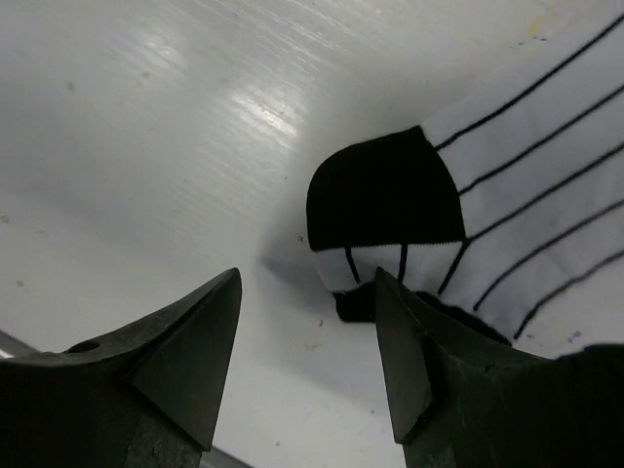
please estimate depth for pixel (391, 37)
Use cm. 12 cm
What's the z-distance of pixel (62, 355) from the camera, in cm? 7 cm
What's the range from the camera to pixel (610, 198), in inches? 5 in
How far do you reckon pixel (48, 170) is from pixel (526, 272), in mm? 203 mm
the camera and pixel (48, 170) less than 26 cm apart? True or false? True
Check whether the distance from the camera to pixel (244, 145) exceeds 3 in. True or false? True
